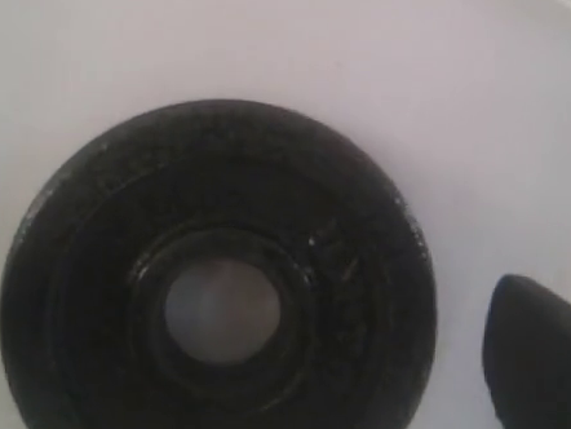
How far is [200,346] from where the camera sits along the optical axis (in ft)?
0.49

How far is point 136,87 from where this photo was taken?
153 mm

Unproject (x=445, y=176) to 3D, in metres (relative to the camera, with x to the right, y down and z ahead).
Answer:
(0.040, -0.010, 0.161)

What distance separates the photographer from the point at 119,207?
13.7 centimetres

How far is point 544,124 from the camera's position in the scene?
0.535 feet

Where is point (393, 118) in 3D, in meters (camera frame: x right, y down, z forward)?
(0.027, -0.024, 0.160)

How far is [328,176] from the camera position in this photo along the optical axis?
142 mm

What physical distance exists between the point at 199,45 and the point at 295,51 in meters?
0.02

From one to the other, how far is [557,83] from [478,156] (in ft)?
0.09

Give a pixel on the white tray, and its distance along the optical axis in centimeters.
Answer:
[222,0], 15.4 centimeters

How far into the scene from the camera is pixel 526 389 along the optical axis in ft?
0.31

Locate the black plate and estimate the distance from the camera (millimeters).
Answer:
[85, 323], 139 millimeters

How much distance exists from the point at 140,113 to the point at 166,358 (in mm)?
59

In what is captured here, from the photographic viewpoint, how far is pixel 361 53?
15.8 centimetres

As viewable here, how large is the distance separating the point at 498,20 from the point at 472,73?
1.5 cm

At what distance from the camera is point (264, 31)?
156mm
